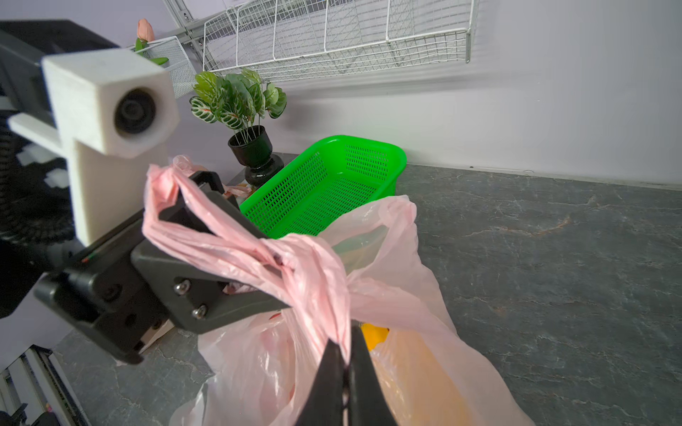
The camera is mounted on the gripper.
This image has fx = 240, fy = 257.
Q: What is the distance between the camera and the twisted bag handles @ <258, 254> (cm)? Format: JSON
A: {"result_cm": 9.6}
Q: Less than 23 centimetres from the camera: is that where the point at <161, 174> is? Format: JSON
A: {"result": true}
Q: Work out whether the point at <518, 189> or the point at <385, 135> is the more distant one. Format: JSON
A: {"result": "point at <385, 135>"}
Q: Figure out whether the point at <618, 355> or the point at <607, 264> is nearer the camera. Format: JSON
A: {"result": "point at <618, 355>"}
